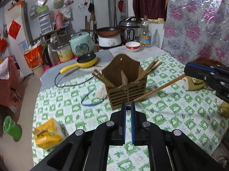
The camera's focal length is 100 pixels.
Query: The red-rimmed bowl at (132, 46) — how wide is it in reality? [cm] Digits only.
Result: 11.3
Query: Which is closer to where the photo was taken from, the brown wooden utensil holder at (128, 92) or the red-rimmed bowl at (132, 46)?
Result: brown wooden utensil holder
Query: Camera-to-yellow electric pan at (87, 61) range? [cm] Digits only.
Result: 61.1
